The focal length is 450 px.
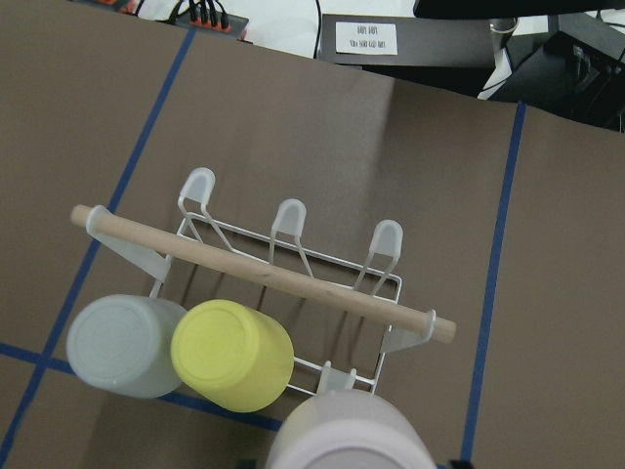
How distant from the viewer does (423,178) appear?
1.619 ft

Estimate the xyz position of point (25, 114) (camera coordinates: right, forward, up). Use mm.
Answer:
(-320, 500, 131)

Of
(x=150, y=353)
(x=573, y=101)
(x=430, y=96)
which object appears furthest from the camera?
(x=573, y=101)

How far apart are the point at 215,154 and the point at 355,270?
0.648ft

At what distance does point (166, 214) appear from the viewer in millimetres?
471

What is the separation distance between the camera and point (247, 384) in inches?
11.25

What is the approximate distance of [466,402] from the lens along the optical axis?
1.391 feet

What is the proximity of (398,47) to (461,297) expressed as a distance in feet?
1.107

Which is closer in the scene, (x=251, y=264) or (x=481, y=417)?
(x=251, y=264)

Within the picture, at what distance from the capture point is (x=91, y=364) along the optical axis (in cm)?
27.3

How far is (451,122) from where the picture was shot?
516 mm

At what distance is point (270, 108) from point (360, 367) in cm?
29.8

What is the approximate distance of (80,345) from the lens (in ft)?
0.906

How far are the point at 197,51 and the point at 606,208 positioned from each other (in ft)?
1.624

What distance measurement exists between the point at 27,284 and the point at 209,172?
0.858ft

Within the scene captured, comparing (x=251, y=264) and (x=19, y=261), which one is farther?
(x=19, y=261)

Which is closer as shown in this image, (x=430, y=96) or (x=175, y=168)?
(x=175, y=168)

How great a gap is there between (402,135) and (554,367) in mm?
284

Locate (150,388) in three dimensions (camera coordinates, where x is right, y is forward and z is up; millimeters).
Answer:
(-107, 298, -103)

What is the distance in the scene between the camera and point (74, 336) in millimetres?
278

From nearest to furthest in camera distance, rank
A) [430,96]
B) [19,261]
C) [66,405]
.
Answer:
[66,405]
[19,261]
[430,96]

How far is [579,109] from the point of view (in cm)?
59.7

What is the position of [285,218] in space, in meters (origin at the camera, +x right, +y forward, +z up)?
(-0.019, 0.309, 0.010)
